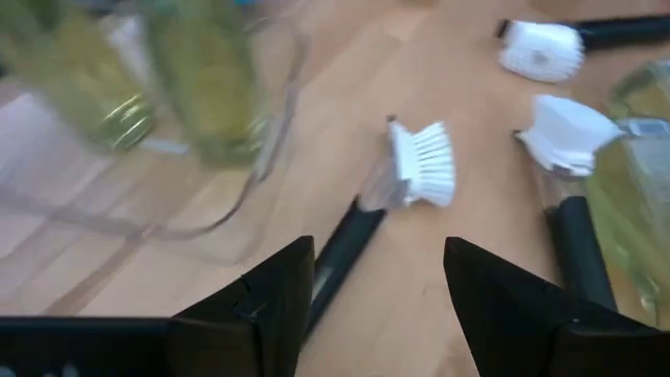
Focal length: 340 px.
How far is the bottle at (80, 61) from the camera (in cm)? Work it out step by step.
Real size ≈ 6.7 cm
Edges: (45, 100), (104, 36)
Size in the image = √((104 - 45)² + (100 - 36)²) = 87 px
Distance = focal length × real size / size in the image = 340 × 6.7 / 87 = 26.2 cm
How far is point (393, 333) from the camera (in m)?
0.264
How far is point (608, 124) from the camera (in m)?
0.278
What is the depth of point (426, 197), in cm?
29.7
